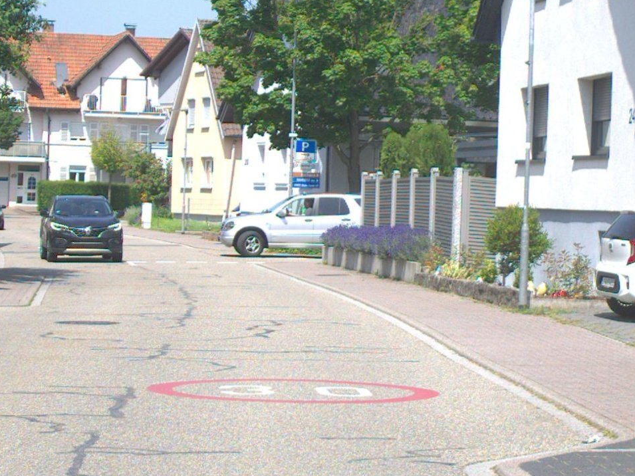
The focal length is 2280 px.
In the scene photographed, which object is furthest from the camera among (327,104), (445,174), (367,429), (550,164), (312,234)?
(327,104)

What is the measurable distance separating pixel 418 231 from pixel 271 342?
18.0 metres

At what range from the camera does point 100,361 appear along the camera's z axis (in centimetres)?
2158

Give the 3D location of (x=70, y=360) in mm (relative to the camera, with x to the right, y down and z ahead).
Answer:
(-2344, 1157, 21505)

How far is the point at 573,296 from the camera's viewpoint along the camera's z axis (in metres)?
31.6

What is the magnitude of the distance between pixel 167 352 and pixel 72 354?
1.02m

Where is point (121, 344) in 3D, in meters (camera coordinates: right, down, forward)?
(-2.06, 1.11, 23.85)

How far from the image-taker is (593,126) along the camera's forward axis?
115 feet

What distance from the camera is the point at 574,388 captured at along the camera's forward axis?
63.5ft

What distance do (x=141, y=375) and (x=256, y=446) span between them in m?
5.58

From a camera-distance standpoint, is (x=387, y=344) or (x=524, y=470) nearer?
(x=524, y=470)

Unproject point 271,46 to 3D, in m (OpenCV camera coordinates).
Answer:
(-1.37, -5.66, 67.86)

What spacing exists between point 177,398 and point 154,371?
96.4 inches

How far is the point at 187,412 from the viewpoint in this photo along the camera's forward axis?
54.9 feet

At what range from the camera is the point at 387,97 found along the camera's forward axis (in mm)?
64906

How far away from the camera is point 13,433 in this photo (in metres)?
15.0

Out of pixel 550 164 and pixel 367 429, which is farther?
pixel 550 164

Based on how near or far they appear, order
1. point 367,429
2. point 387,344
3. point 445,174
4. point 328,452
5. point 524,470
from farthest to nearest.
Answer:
point 445,174 → point 387,344 → point 367,429 → point 328,452 → point 524,470

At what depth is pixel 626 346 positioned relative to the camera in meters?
24.5

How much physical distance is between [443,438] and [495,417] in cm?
167

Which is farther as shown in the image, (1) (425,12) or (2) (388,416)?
(1) (425,12)

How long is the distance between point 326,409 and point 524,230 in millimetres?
18840

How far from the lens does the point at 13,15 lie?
39.3 m
